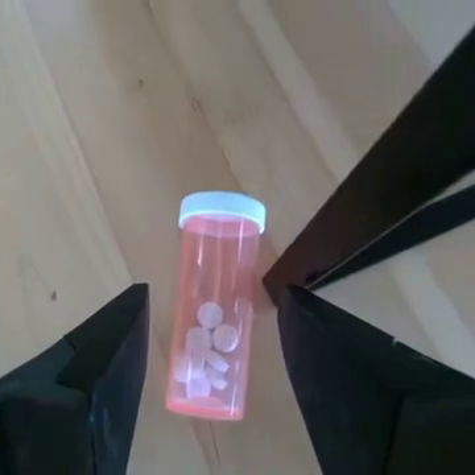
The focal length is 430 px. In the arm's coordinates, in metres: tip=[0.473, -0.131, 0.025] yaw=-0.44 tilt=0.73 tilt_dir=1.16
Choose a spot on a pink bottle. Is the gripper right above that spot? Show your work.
Pink bottle: at (211, 323)
Where the gripper would land: (215, 315)
Error right in the image ≈ -0.001 m
Error up in the image ≈ -0.003 m
Image right, in the arm's axes = (cos(yaw), sin(yaw)) = (cos(-0.44), sin(-0.44)) = (0.905, -0.426)
Image up, in the arm's axes = (-sin(yaw), cos(yaw)) = (0.426, 0.905)
Move = error right · image right + error up · image up = -0.001 · (0.905, -0.426) + (-0.003) · (0.426, 0.905) = (-0.002, -0.002) m
Goal = tip + move = (0.473, -0.131) + (-0.002, -0.002) = (0.471, -0.133) m
Distance to move = √((-0.002)² + (-0.002)²) = 0.003 m
Lined up (within 0.02 m)? 0.003 < 0.02, so yes
